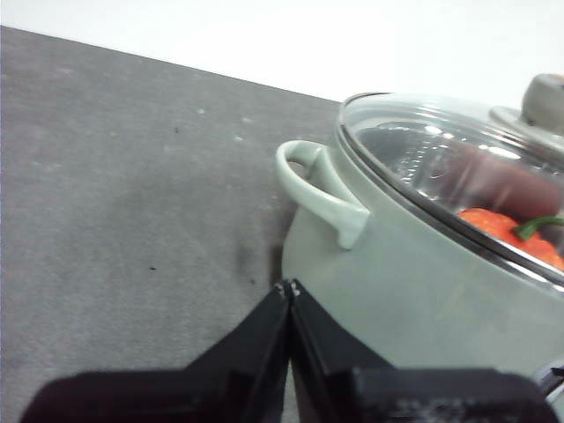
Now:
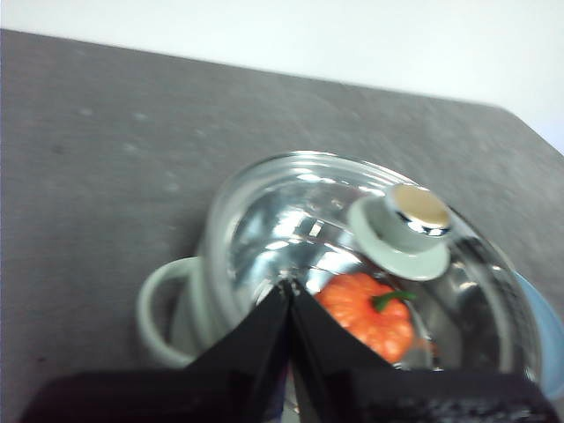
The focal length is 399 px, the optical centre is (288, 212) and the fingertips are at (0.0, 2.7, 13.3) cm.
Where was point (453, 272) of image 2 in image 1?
out of view
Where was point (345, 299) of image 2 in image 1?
[482, 221]
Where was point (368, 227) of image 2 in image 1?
[518, 117]
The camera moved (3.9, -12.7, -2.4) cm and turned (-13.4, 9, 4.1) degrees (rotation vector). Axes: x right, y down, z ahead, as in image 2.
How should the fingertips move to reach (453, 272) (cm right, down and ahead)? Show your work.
Same point in image 1: out of view, so can't triangulate
Estimated depth ≈ 34.7 cm
Right of the camera ≈ 14.2 cm
Down from the camera ≈ 5.2 cm
Offset = (right, down, depth) − fingertips = (14.2, 5.2, 34.7) − (0.0, 2.7, 13.3) = (14.2, 2.5, 21.4) cm
Is that point where the fingertips would close? no
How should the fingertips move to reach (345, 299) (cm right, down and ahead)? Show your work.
Same point in image 1: (482, 221)
Lens distortion: small
Corrected for the turn = (482, 221) rotated by (13.4, -9, -4.1) degrees = (410, 117)
Shift in y = 117 − 299 = -182 px
Pixels from centre = 117 − 212 = -95 px
Depth = (focal length × move down − pixels from centre × move ahead) ÷ shift = (399 × (-12.7) − (-95) × (-2.4)) ÷ (-182) = (-5067.3 − 228) ÷ (-182) = -5295.3 ÷ (-182) = 29.1 cm
Right of the camera = (x − centre x) × depth ÷ focal length = (345 − 288) × 29.1 ÷ 399 = 4.2 cm
Down from the camera = (y − centre y) × depth ÷ focal length = (299 − 212) × 29.1 ÷ 399 = 6.3 cm
Offset = (right, down, depth) − fingertips = (4.2, 6.3, 29.1) − (0.0, 2.7, 13.3) = (4.2, 3.6, 15.8) cm
Is that point where the fingertips would close? no
